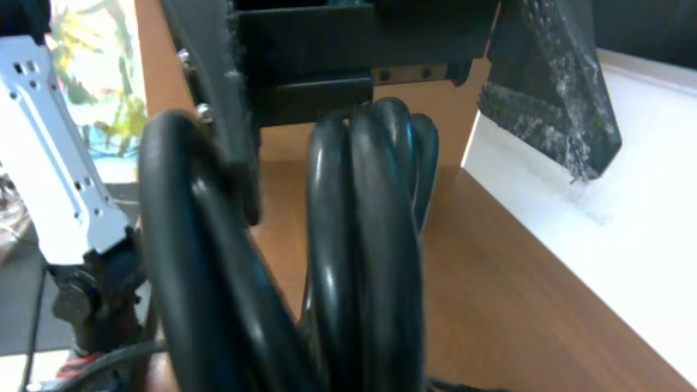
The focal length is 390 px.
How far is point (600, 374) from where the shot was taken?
1.795ft

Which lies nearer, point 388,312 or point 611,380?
point 388,312

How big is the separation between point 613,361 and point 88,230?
70.6cm

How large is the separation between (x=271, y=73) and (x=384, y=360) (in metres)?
0.126

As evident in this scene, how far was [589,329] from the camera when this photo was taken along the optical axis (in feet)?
2.046

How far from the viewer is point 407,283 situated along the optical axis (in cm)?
6.6

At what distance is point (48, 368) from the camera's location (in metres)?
0.439

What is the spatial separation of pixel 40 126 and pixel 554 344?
0.692 m

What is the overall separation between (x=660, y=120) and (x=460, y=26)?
2.050 feet

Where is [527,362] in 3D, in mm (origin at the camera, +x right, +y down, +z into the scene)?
(253, 237, 549)

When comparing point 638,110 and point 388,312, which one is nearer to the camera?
point 388,312

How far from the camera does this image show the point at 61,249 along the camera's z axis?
0.372 metres

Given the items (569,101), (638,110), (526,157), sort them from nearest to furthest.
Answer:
(569,101)
(638,110)
(526,157)

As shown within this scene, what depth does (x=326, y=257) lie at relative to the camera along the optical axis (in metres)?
0.070

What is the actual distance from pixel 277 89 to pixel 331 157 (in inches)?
3.68

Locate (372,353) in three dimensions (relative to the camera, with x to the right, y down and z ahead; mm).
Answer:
(4, 27, 66)

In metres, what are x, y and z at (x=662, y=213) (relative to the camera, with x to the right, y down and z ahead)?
(0.486, 0.028, 0.593)

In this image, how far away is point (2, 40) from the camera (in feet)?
1.014

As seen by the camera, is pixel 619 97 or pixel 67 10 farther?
pixel 67 10

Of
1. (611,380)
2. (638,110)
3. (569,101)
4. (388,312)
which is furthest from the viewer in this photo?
(638,110)

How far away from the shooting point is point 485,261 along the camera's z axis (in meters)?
0.746

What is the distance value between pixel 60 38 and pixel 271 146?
1986mm

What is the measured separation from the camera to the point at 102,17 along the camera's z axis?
2.123 metres
